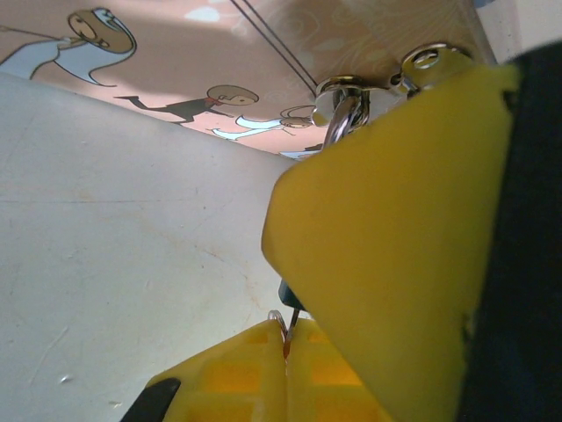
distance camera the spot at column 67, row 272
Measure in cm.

Approx. 8.6 cm.

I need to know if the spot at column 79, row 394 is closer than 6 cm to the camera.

No.

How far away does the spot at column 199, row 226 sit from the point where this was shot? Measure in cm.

Approx. 11.9 cm.

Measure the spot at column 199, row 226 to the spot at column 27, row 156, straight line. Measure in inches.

Approx. 2.1 in.

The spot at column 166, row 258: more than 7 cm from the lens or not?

Yes.

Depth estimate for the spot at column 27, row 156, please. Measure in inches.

Approx. 3.3 in.

